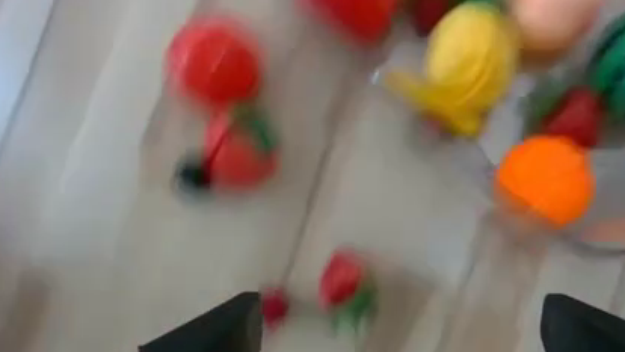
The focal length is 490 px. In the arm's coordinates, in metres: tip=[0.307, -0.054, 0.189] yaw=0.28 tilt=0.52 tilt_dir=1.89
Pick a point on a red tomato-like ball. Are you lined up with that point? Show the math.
Red tomato-like ball: pixel (212, 52)
Where the gripper would land: (385, 312)
Error right in the image ≈ -0.098 m
Error up in the image ≈ 0.146 m
Image right, in the arm's axes = (cos(yaw), sin(yaw)) = (cos(0.28), sin(0.28)) = (0.961, 0.276)
Image up, in the arm's axes = (-sin(yaw), cos(yaw)) = (-0.276, 0.961)
Move = error right × image right + error up × image up = -0.098 × (0.961, 0.276) + 0.146 × (-0.276, 0.961) = (-0.134, 0.113) m
Goal = tip + move = (0.307, -0.054) + (-0.134, 0.113) = (0.173, 0.059) m
Length of the move = √((-0.134)² + 0.113²) = 0.175 m
Lined up (within 0.02 m)? 0.175 ≥ 0.02, so no
